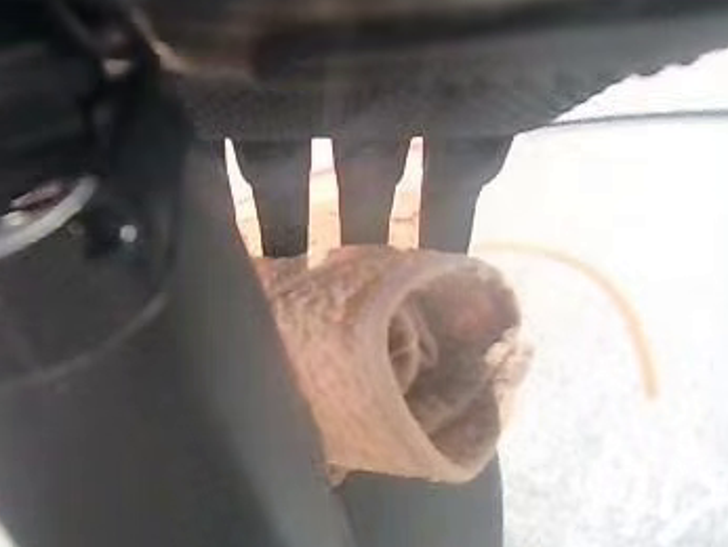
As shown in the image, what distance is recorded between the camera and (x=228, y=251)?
6.6cm

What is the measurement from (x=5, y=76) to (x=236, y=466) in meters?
0.044

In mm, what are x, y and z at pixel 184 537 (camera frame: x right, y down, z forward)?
(-20, 30, 69)

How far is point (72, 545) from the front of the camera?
0.220ft

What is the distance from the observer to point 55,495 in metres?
0.063

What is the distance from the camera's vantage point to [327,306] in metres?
0.103

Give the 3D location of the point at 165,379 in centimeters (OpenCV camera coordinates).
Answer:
(-2.0, 1.0, 6.0)

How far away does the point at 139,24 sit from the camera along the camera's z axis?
5.3 centimetres

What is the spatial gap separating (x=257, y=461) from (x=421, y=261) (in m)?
0.048

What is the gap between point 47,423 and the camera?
0.191 ft

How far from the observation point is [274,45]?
0.180ft

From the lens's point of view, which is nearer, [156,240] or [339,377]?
[156,240]

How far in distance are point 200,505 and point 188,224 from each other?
32 mm

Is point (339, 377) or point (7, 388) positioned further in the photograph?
point (339, 377)

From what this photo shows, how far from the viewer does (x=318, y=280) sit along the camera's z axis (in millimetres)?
105

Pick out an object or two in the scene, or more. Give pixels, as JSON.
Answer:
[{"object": "rolled cloth", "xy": [396, 358]}]

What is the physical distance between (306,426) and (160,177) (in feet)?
0.128

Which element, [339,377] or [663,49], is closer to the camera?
[663,49]
